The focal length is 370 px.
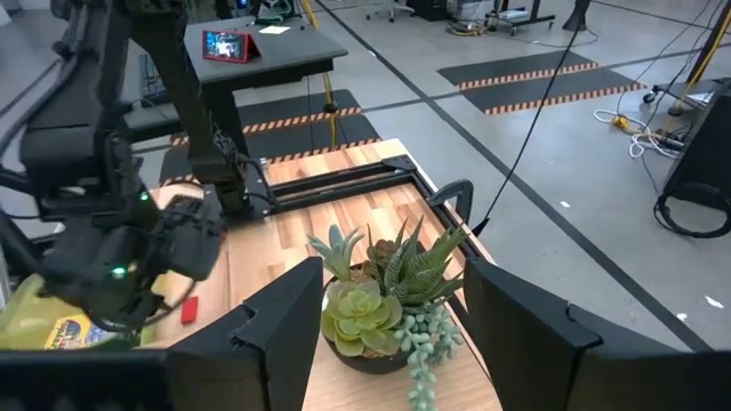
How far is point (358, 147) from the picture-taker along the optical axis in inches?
36.59

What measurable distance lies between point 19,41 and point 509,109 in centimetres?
587.3

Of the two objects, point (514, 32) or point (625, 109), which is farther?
point (514, 32)

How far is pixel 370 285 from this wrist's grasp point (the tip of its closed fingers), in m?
0.214

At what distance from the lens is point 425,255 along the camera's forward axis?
0.993 feet

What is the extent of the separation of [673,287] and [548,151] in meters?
1.167

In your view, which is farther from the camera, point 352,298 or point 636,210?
point 636,210

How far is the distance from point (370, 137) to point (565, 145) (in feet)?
4.509

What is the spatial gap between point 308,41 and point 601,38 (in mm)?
4431

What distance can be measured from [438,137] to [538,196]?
2.833 feet

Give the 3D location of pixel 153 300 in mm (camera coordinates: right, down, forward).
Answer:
(-246, 110, 435)

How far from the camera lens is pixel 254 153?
8.572 feet

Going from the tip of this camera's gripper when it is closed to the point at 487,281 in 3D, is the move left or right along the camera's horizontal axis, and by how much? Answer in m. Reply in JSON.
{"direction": "right", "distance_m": 0.020}

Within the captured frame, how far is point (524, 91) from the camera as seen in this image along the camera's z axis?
3253 mm

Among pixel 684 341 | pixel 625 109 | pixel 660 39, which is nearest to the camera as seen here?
pixel 684 341

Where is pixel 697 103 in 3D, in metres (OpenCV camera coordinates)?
(2.346, -0.731, 2.565)

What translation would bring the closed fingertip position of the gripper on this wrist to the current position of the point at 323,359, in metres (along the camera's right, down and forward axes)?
(-0.047, 0.129, 0.252)

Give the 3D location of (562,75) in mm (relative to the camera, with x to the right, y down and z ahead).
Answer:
(1887, -1239, 3453)

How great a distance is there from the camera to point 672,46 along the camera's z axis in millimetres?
3867

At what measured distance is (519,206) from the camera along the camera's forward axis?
82.50 inches

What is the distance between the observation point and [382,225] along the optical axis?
2.332 ft

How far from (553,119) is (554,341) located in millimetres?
3233

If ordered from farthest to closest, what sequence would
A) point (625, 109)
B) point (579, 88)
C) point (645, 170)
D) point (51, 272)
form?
point (579, 88), point (625, 109), point (645, 170), point (51, 272)

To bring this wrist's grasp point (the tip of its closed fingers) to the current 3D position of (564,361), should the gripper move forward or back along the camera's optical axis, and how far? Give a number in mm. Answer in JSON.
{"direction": "back", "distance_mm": 46}

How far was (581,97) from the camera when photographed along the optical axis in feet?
10.205

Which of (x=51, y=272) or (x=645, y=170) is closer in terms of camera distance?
(x=51, y=272)

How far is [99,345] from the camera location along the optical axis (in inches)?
20.39
